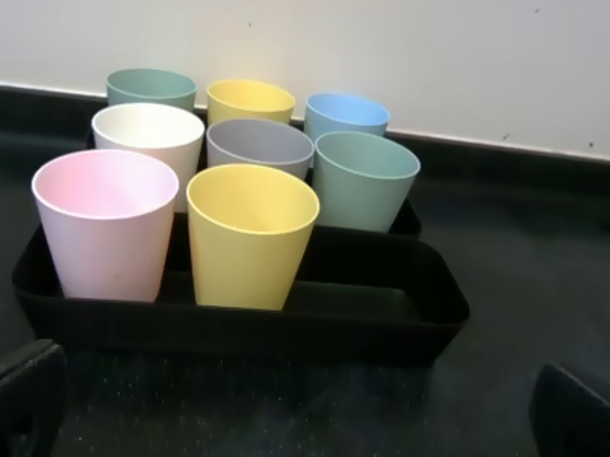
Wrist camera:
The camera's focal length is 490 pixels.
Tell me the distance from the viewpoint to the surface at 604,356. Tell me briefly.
In this image, the depth of the surface at 604,356 is roughly 355 mm.
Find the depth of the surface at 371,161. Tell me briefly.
The depth of the surface at 371,161 is 382 mm.
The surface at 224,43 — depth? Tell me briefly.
The depth of the surface at 224,43 is 445 mm.
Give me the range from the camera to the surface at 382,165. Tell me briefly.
From where the picture was taken, the surface at 382,165 is about 380 mm away.
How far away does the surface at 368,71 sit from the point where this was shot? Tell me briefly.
The surface at 368,71 lies at roughly 476 mm from the camera.
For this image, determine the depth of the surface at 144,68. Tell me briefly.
Relative to the camera, the surface at 144,68 sits at a depth of 430 mm.
